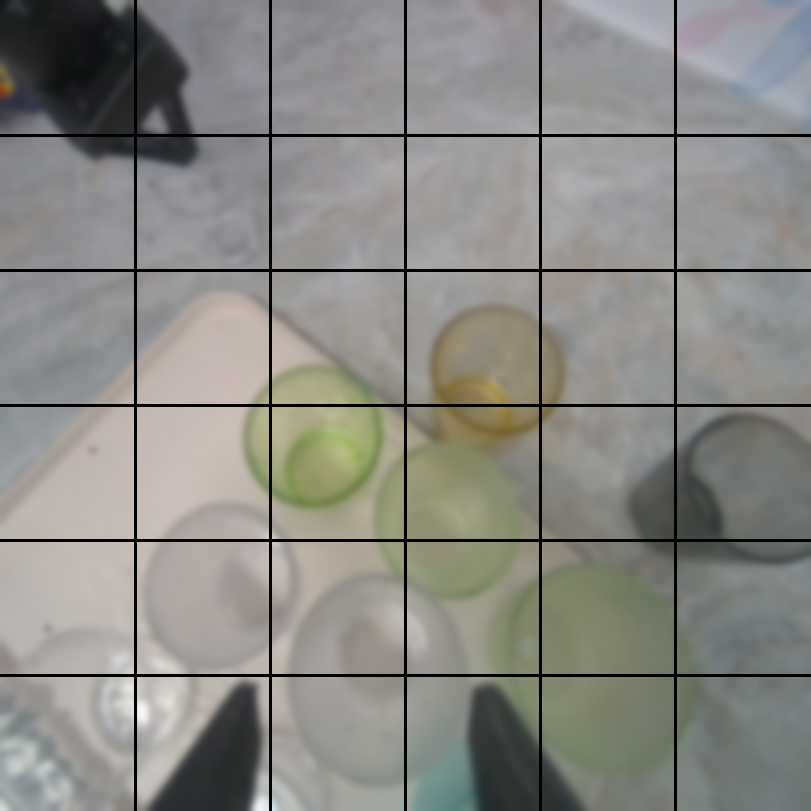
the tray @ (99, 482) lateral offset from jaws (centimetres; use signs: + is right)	-17.7
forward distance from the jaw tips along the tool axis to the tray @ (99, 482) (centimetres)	22.3
